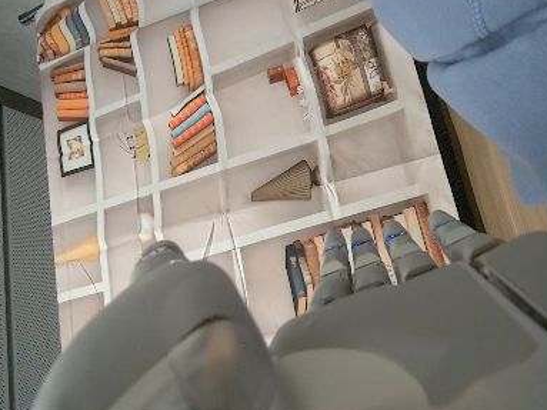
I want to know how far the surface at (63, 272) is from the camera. 74.7 cm
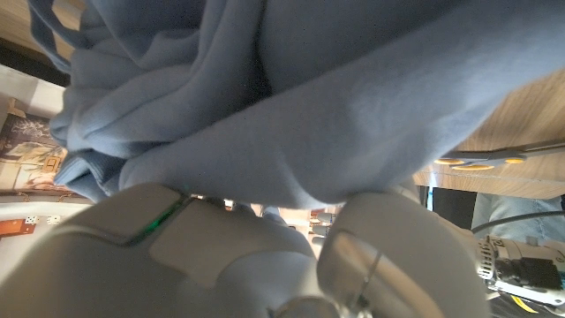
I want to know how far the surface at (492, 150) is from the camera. 29.2 cm
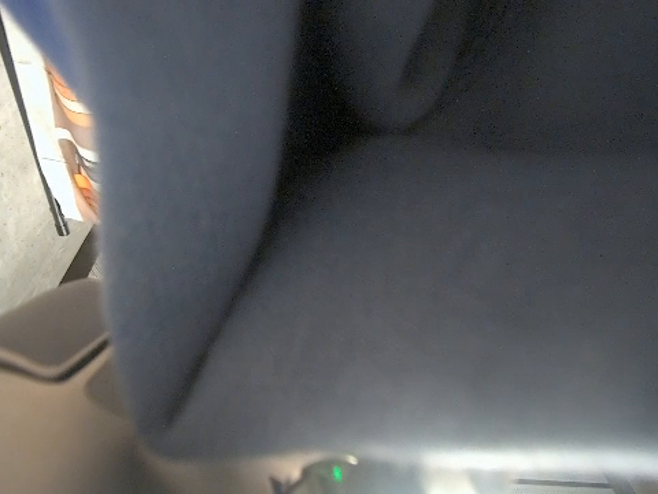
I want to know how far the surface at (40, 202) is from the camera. 85.6 cm
